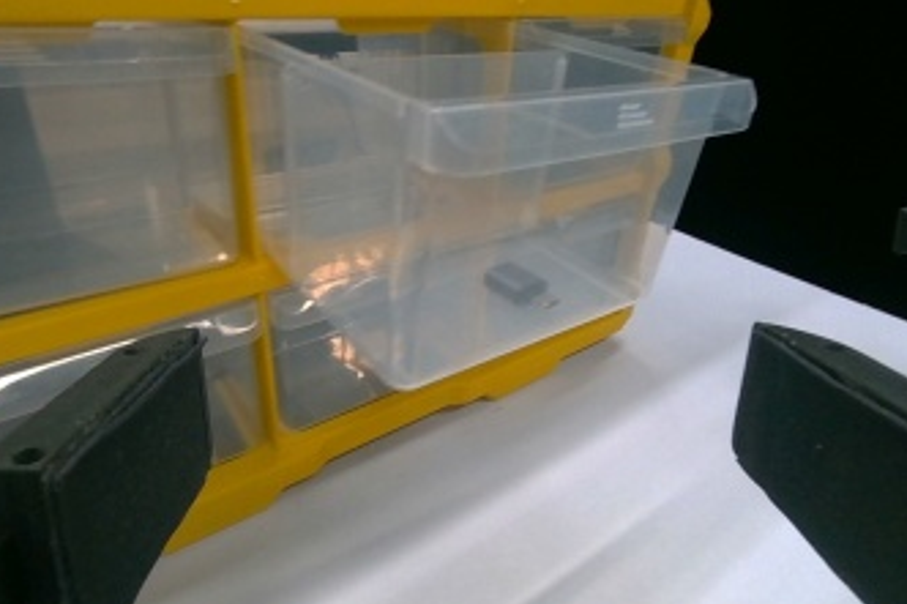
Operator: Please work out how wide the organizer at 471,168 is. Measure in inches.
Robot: 5.6
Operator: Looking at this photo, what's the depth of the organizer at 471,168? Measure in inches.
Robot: 4.8
